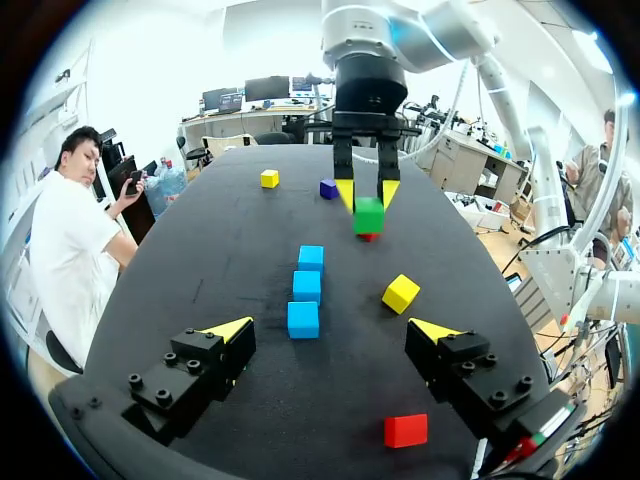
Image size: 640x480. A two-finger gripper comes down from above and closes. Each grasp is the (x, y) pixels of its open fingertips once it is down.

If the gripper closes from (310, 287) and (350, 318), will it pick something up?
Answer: No

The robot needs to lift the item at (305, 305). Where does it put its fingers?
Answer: [[279, 326], [327, 323]]

